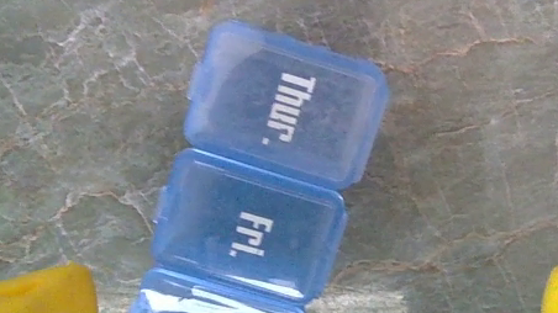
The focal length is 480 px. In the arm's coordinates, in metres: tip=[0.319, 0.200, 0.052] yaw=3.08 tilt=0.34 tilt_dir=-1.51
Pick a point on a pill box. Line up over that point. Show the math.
Pill box: at (252, 223)
Where the gripper would land: (322, 260)
Offset right in the picture ≈ -0.016 m
Offset up in the picture ≈ 0.008 m
Picture right, in the arm's axes = (cos(yaw), sin(yaw)) = (cos(3.08), sin(3.08)) = (-0.998, 0.062)
Picture up, in the arm's axes = (-sin(yaw), cos(yaw)) = (-0.062, -0.998)
Move = offset right × picture right + offset up × picture up = -0.016 × (-0.998, 0.062) + 0.008 × (-0.062, -0.998) = (0.015, -0.009) m
Goal = tip + move = (0.319, 0.200) + (0.015, -0.009) = (0.334, 0.191) m
Distance to move = √(0.015² + (-0.009)²) = 0.017 m
Lined up already (within 0.02 m)? 0.017 < 0.02, so yes
